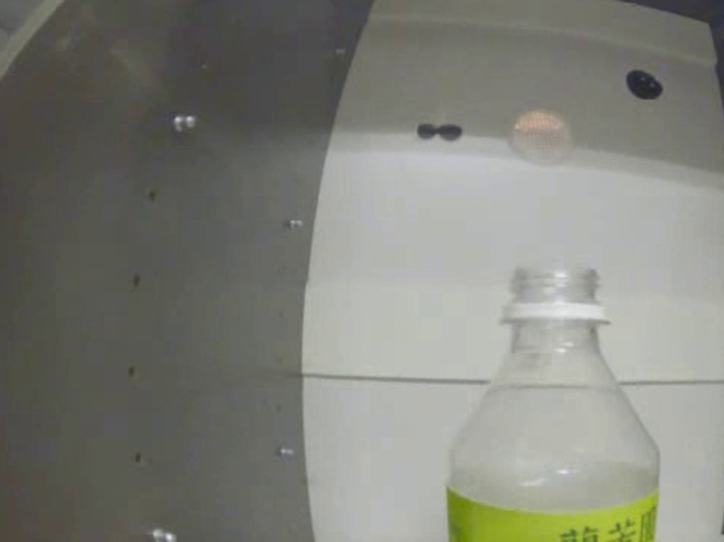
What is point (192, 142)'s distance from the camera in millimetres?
194

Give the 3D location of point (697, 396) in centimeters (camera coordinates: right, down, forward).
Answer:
(26.2, 11.2, 30.2)

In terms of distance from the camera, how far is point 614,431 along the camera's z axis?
102 mm

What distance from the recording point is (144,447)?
15.9cm

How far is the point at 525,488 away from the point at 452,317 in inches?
9.90

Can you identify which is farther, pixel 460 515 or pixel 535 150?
pixel 535 150

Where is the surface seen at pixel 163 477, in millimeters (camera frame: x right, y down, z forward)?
(-88, 85, 167)

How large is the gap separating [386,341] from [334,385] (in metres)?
0.053

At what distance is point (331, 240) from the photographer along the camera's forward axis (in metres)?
0.377

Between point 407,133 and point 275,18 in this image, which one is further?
point 407,133

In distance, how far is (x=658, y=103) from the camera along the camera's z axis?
372 mm

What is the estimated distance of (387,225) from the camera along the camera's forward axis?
37.3 cm

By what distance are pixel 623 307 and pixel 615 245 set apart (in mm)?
58

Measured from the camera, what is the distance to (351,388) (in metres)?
0.345

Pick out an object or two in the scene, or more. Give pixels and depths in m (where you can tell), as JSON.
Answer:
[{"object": "open grey cabinet", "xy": [177, 314], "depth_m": 0.195}, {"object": "clear bottle", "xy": [552, 494]}]

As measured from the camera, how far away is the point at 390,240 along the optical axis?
14.56 inches

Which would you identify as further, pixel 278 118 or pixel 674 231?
pixel 674 231

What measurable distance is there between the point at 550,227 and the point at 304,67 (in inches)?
9.20
